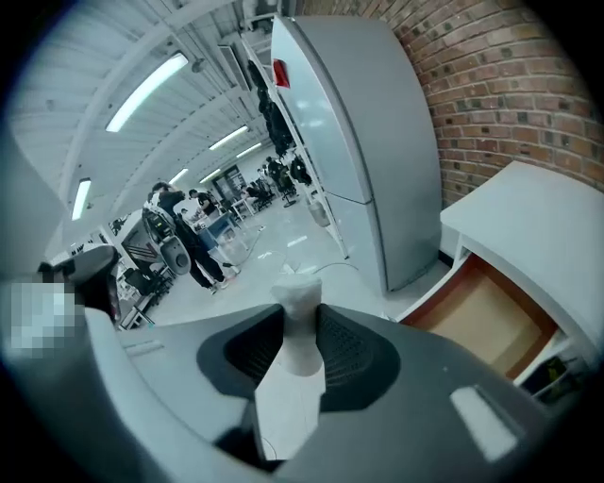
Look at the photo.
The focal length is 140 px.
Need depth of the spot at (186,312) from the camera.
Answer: About 1.76 m from the camera.
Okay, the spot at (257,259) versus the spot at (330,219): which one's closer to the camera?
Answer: the spot at (330,219)
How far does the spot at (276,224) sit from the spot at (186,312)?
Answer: Roughly 2.35 m.
